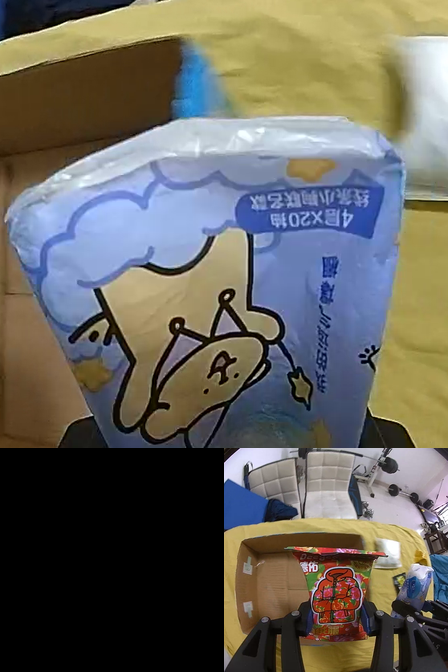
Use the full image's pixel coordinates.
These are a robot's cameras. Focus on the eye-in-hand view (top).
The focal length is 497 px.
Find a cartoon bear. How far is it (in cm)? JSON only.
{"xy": [215, 317], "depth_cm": 7.5}
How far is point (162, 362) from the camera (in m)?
0.076
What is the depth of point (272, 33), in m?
0.324
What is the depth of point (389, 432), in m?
0.091
